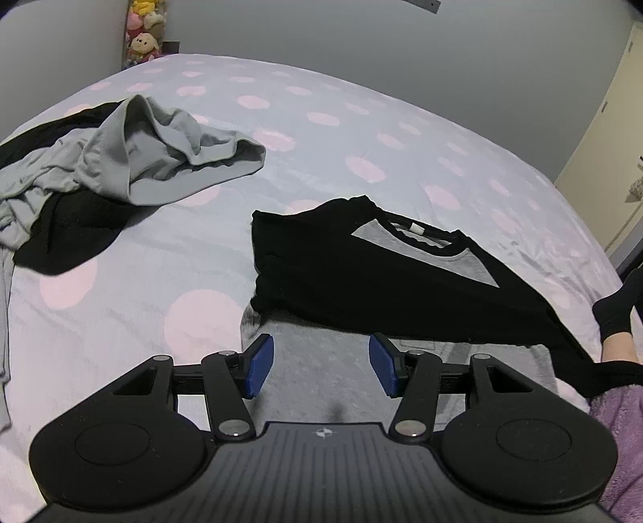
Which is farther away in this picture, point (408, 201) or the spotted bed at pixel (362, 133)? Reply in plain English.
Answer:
Looking at point (408, 201) and the spotted bed at pixel (362, 133), the one further back is the spotted bed at pixel (362, 133).
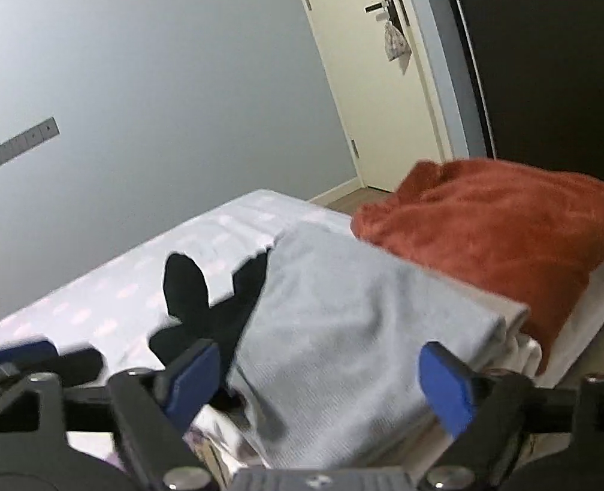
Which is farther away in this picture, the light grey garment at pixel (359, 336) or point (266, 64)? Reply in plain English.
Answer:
Looking at the light grey garment at pixel (359, 336) and point (266, 64), the one further back is point (266, 64).
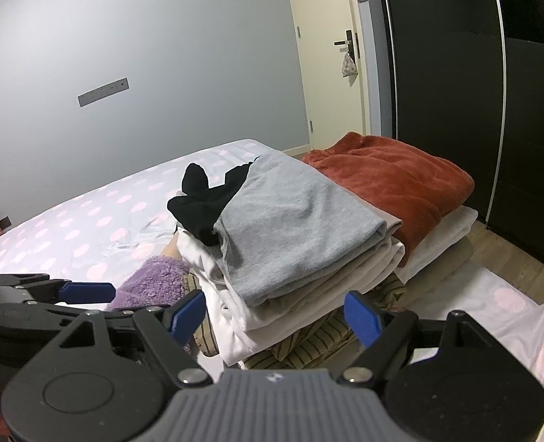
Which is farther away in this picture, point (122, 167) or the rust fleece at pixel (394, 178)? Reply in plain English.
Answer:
Looking at point (122, 167) and the rust fleece at pixel (394, 178), the one further back is point (122, 167).
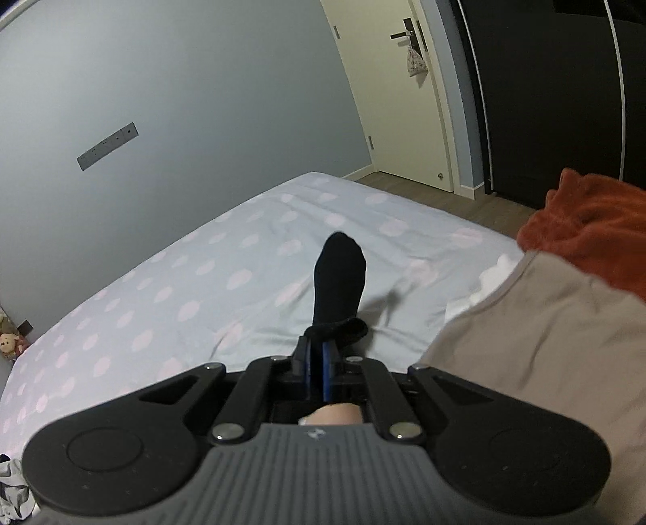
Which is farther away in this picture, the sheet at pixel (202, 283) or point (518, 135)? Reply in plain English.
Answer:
Looking at the sheet at pixel (202, 283) and point (518, 135), the one further back is point (518, 135).
